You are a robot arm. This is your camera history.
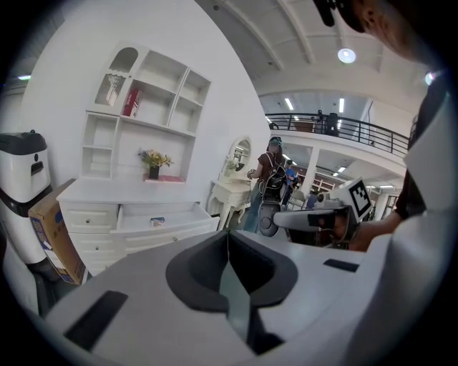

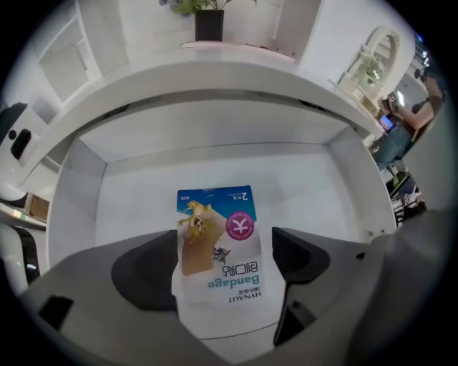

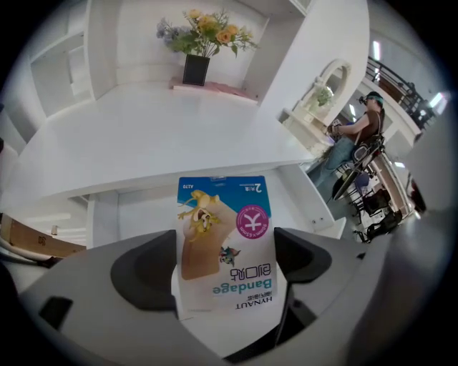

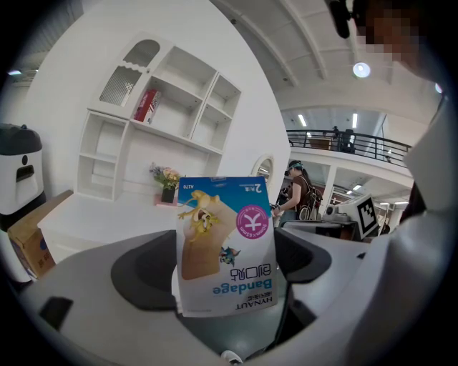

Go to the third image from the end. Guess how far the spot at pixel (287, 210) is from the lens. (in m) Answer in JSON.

{"estimate_m": 0.14}

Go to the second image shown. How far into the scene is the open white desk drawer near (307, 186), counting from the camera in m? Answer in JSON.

{"estimate_m": 0.16}

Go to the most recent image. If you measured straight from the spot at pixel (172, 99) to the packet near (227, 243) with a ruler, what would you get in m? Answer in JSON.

{"estimate_m": 1.04}

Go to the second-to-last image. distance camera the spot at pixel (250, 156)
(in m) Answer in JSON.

{"estimate_m": 0.21}

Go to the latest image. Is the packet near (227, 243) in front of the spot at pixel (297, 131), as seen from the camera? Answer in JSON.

{"estimate": true}

